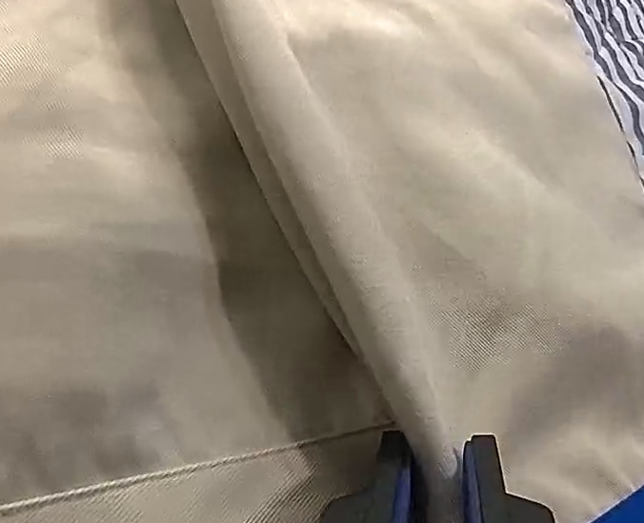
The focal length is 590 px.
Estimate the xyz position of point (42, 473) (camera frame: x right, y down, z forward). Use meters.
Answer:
(-0.051, 0.035, 0.091)

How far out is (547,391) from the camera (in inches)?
6.19

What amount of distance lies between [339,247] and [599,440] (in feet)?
0.34

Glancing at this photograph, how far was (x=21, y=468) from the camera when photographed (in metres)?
0.09

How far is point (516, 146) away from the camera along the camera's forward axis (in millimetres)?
193

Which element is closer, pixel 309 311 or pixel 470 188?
pixel 309 311

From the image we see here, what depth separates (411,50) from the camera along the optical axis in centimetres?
18.4

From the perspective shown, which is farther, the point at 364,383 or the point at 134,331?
the point at 364,383

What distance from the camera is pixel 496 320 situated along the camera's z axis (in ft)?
0.52

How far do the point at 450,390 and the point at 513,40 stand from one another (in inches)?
5.88

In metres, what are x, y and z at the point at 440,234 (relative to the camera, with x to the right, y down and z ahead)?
(0.032, -0.008, 0.160)

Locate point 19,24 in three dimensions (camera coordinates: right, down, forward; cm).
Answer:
(-7.4, -5.7, 12.0)

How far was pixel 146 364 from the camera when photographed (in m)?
0.11

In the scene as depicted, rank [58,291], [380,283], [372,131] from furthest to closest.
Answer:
[372,131] → [380,283] → [58,291]

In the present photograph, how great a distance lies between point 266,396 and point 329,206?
4.4cm

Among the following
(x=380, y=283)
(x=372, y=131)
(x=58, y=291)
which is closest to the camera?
(x=58, y=291)

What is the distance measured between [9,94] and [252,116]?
0.06 metres

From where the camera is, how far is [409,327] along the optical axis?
131 millimetres

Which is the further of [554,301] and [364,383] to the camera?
[554,301]

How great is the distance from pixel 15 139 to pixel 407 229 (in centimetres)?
10.0

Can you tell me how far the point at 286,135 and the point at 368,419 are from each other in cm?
6.7

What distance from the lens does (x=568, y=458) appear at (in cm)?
15.1

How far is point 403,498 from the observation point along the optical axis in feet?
0.33
